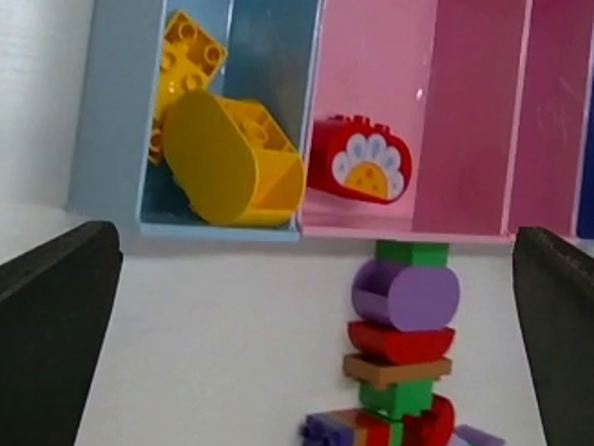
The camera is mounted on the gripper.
Assuming the yellow plastic brick near (236, 164) and the small green brick near (410, 397) were identical in real size, which would cover more pixels, the small green brick near (410, 397) or the yellow plastic brick near (236, 164)?
Answer: the yellow plastic brick
If motion from the yellow plastic brick near (236, 164)'s position to the small green brick near (410, 397)'s position continued one more equal step, would it end up to the left or right of the small green brick near (410, 397)?
Answer: right
If the robot grabbed at the view's centre and missed the purple brick near (393, 294), which way should the next attempt move, left or right?
Answer: right
Would 'it's to the left of the small green brick near (410, 397)' be a correct hint for locating the yellow plastic brick near (236, 164) in this photo?
Answer: yes
Scanning the photo from top to bottom, which of the yellow plastic brick near (236, 164) or the purple brick near (393, 294) would you reach last?
Answer: the purple brick
Swinging the camera right or left: which one points it more away from the purple brick near (393, 294)?
Answer: left
